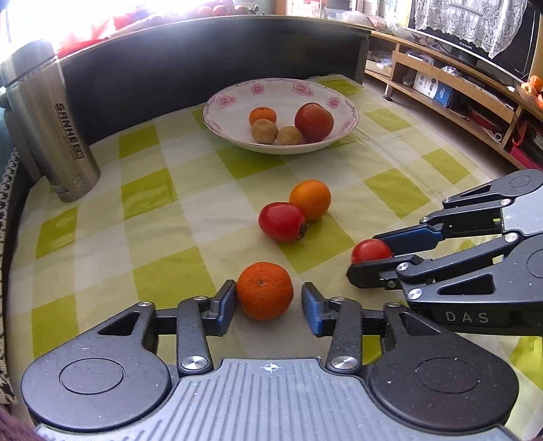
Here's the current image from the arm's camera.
Sorting items by how far they are from the camera, farthest first, does the mandarin at x=268, y=114 come after the orange fruit at x=264, y=291? No
Should the photographer's focus distance for the mandarin at x=268, y=114 be set nearer or farther compared with that for the orange fruit at x=264, y=291? Farther
If the image is revealed gradually from the bottom up, which of the orange fruit at x=264, y=291 or the small red tomato at x=281, y=221 appears last? The small red tomato
